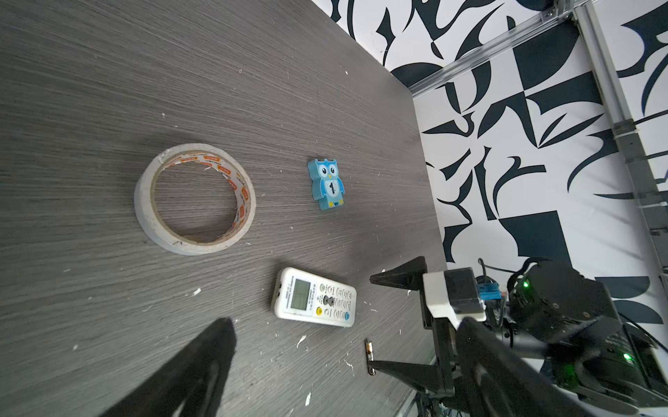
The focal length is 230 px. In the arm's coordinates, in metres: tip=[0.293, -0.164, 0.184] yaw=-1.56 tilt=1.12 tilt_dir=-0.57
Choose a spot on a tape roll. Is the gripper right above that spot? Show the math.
Tape roll: at (191, 152)
Where the gripper would land: (187, 317)
Error right in the image: about -0.034 m
Error up in the image: about 0.125 m
Image right, in the arm's axes = (cos(yaw), sin(yaw)) = (cos(-1.56), sin(-1.56)) = (0.011, -1.000)
Image up, in the arm's axes = (-sin(yaw), cos(yaw)) = (1.000, 0.011)
Move = error right * image right + error up * image up = -0.034 * (0.011, -1.000) + 0.125 * (1.000, 0.011) = (0.125, 0.035) m
Goal = tip + move = (0.293, -0.164) + (0.125, 0.035) = (0.418, -0.129) m
Length of the move = sqrt(0.125^2 + 0.035^2) = 0.130 m
Lined up (within 0.02 m)? 0.130 >= 0.02, so no
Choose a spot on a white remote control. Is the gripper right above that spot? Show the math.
White remote control: at (311, 299)
Where the gripper would land: (187, 317)
Error right in the image: about 0.122 m
Error up in the image: about 0.014 m
Image right, in the arm's axes = (cos(yaw), sin(yaw)) = (cos(-1.56), sin(-1.56)) = (0.011, -1.000)
Image up, in the arm's axes = (-sin(yaw), cos(yaw)) = (1.000, 0.011)
Move = error right * image right + error up * image up = 0.122 * (0.011, -1.000) + 0.014 * (1.000, 0.011) = (0.015, -0.122) m
Goal = tip + move = (0.293, -0.164) + (0.015, -0.122) = (0.308, -0.286) m
Length of the move = sqrt(0.015^2 + (-0.122)^2) = 0.123 m
Lined up (within 0.02 m)? 0.123 >= 0.02, so no
